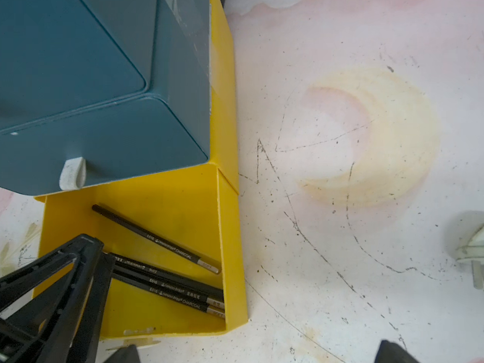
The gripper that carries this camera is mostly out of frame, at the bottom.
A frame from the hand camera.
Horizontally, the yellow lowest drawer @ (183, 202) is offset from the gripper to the left.
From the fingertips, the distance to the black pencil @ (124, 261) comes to twenty-three centimetres.
